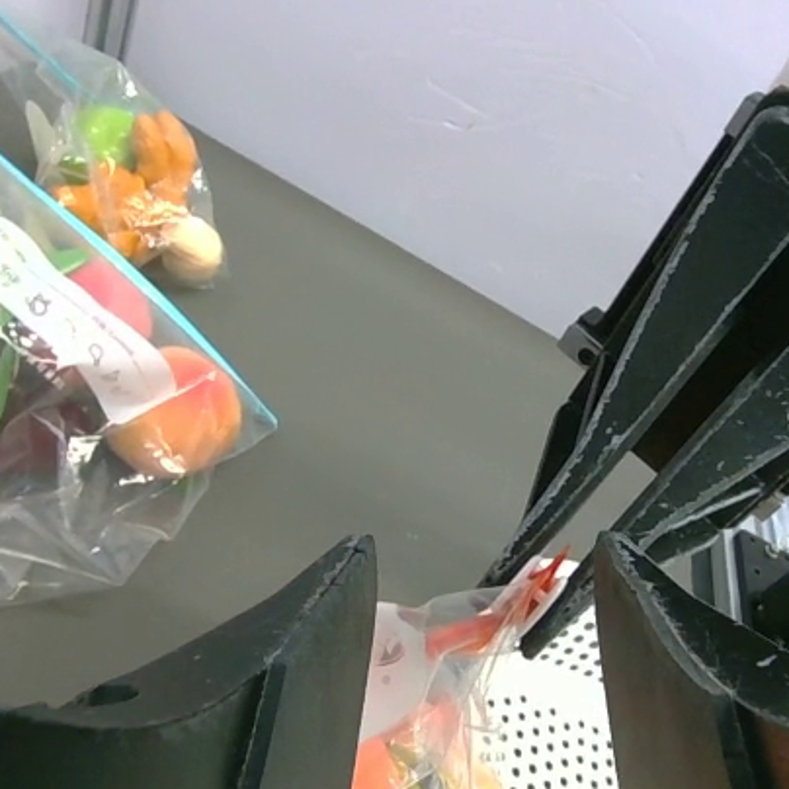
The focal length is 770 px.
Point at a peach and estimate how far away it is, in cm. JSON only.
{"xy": [190, 430], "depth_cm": 41.7}
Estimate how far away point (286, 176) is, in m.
0.795
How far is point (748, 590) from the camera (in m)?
0.651
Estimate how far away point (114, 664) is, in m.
0.370
